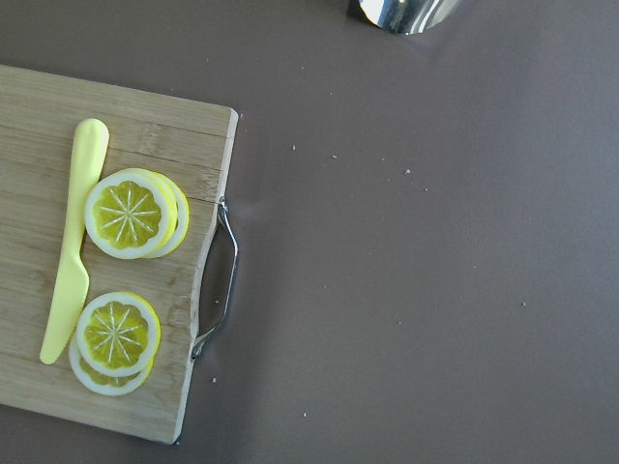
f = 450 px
Query: How far back from the lens is pixel x=147, y=278 (m)? Round it. Format: JSON
Result: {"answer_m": 0.31}
Query: I'd like the distance from the camera to pixel x=551, y=59. [m] Round it. Format: JSON
Result: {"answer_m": 0.30}
Query: Does the gap between the lens and pixel x=33, y=294 exceed 0.15m? Format: JSON
Result: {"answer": true}
Query: Would you say pixel x=464, y=112 sits under 0.51m away from the camera? Format: JSON
Result: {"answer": true}
Query: What's the distance from my viewpoint to pixel x=515, y=85 (m)? Round it. Format: JSON
Result: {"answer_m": 0.30}
Query: I want to know how far pixel x=275, y=273 is from the camera. [m] Round it. Format: JSON
Result: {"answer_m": 0.32}
